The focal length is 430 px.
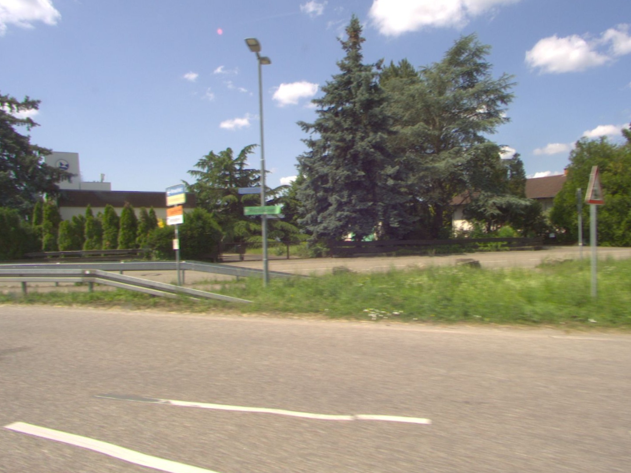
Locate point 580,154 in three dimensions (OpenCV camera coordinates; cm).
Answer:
(2271, -676, 3548)

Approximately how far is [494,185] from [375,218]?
11184mm

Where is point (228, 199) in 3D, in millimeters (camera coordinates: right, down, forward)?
(-8157, -3369, 41534)

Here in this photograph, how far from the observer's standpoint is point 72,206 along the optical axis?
29437 millimetres

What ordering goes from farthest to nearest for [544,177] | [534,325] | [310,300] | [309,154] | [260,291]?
1. [544,177]
2. [309,154]
3. [260,291]
4. [310,300]
5. [534,325]

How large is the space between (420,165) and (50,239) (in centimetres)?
2249

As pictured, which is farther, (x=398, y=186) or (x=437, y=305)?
(x=398, y=186)

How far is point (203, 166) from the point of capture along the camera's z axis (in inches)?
1903

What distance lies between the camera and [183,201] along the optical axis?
36.0ft

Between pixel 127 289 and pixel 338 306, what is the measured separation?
5.79 meters

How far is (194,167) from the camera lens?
1896 inches

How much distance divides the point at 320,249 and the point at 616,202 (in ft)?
80.8

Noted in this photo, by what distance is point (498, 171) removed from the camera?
33649 mm

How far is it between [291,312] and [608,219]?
3425 centimetres

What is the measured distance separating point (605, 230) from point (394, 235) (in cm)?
1736

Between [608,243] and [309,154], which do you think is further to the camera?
[608,243]

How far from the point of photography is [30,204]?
81.3ft

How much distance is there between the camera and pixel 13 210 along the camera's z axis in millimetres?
22564

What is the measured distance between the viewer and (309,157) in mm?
28483

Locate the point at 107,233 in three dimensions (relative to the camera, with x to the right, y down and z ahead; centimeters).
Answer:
(-1082, -14, 2330)

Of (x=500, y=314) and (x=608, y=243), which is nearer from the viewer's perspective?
(x=500, y=314)

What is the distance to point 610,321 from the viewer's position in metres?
7.13

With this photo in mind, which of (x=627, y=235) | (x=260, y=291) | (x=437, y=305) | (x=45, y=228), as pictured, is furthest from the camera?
(x=627, y=235)
